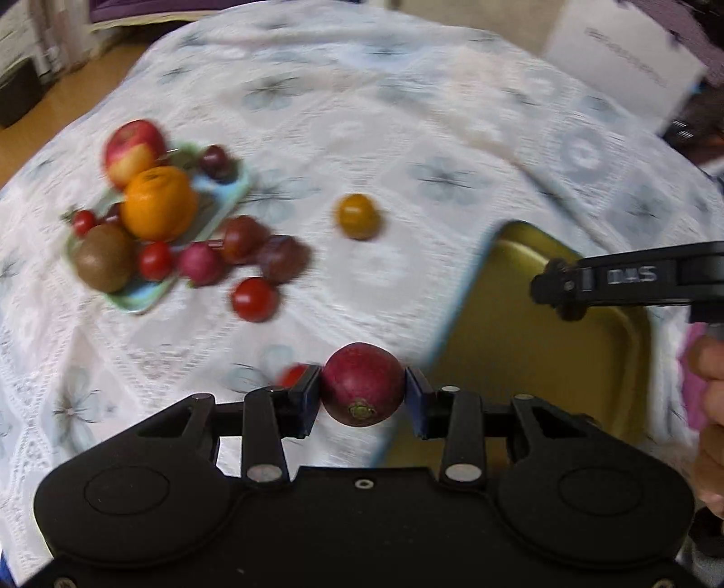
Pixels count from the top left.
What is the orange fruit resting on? The orange fruit is on a light blue-green dish with other fruit.
Of the red-purple fruit at (362,390) and the gold tray at (534,326), which has the smaller depth? red-purple fruit
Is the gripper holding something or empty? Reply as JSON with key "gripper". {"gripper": "holding something"}
Estimate depth: pixel (314,99). Report lengths in centimetres. Round it. Just the number. 37
Estimate depth: the floral tablecloth at (371,118). Report lengths in centimetres. Round it. Just the number. 36
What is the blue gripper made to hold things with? The gripper is black, not blue, and it holds things between two jaws.
Calculate the distance from the floral tablecloth at (371,118) to pixel (259,232). Report lengths in centimetres. Round it. Just the number. 21
